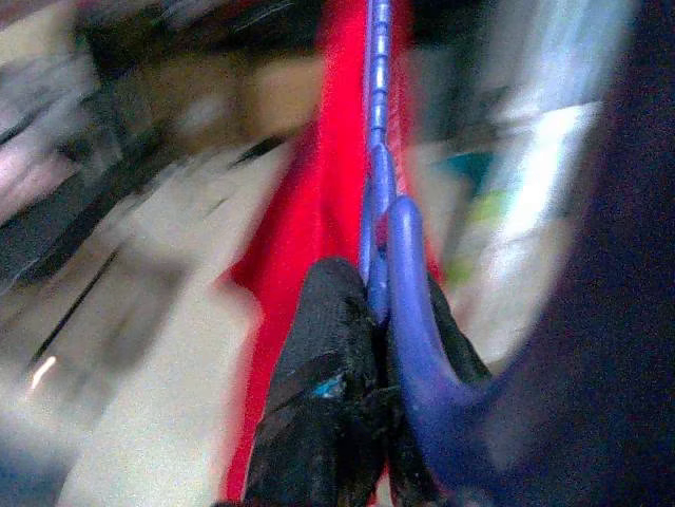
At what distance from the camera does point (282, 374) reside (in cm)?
6.3

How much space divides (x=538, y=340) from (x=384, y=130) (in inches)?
3.15

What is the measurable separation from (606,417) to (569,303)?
29 millimetres

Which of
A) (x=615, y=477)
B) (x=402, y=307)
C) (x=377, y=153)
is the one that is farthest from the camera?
(x=377, y=153)

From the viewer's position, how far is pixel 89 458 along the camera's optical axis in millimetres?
849

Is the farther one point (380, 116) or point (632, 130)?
point (380, 116)

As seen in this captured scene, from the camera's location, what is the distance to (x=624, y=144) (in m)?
0.07

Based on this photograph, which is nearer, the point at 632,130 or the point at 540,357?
the point at 540,357

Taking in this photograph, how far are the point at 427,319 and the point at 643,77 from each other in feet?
0.20

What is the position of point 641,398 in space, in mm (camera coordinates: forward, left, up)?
(43, -31, -16)

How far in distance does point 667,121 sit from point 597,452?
5.6cm

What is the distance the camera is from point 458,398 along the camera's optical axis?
0.06m

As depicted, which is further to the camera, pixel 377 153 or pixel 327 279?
pixel 377 153

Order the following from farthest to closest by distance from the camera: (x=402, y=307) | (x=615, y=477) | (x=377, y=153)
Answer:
(x=377, y=153) → (x=402, y=307) → (x=615, y=477)

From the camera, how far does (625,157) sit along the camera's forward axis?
0.237ft

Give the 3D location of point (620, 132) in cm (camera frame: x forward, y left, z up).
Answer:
(7.5, -5.0, 2.0)

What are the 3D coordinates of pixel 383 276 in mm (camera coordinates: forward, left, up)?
(82, -9, -6)

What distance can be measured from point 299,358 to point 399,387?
1.5 cm

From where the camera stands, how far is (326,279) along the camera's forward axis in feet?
0.25

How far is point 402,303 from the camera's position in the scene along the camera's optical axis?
0.07 meters

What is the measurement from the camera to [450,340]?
6.5cm

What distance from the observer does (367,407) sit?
6.0 cm
